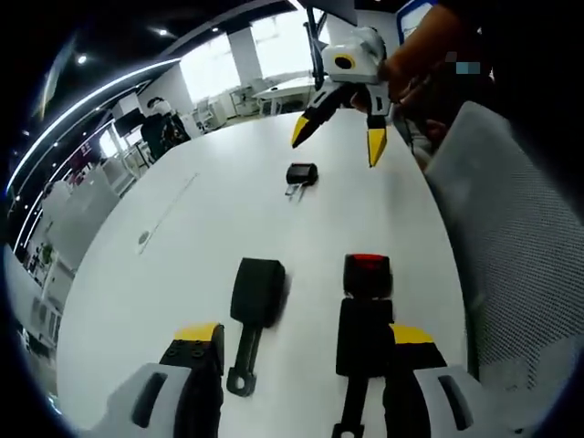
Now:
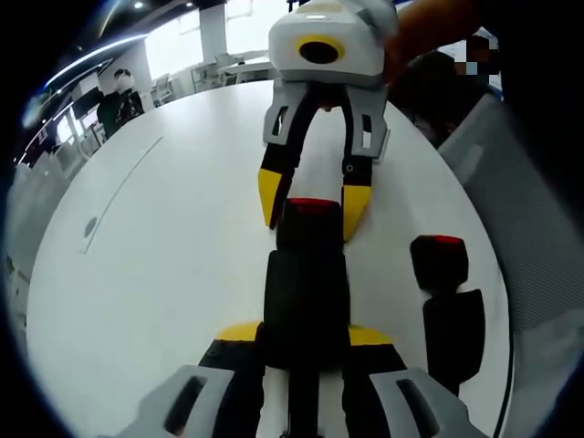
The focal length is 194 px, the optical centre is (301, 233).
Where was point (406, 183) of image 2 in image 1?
[370, 206]
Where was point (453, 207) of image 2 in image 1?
[417, 223]
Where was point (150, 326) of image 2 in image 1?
[178, 294]
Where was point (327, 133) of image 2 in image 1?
[317, 167]
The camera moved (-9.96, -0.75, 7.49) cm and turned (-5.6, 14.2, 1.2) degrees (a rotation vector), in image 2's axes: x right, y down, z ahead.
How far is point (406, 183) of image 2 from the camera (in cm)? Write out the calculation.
Same point in image 1: (370, 206)
Lens distortion: too large to triangulate
Estimated depth ≈ 21.2 cm
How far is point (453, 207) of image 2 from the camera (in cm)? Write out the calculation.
Same point in image 1: (417, 223)
Lens distortion: too large to triangulate
Estimated depth ≈ 19.4 cm
